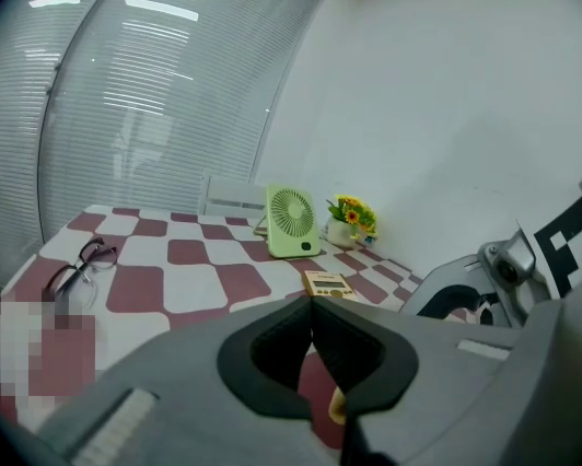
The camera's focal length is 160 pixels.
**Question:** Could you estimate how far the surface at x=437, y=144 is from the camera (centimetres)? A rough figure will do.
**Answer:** Looks like 38 centimetres.

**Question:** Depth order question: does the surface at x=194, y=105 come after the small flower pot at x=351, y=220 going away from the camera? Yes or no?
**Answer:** yes

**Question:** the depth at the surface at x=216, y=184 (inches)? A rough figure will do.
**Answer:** About 28 inches.

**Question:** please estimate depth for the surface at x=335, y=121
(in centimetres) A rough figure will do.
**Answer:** Looks like 74 centimetres.

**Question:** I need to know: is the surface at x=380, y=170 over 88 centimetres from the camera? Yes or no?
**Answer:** no

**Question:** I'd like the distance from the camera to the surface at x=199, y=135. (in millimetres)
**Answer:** About 616 millimetres from the camera.

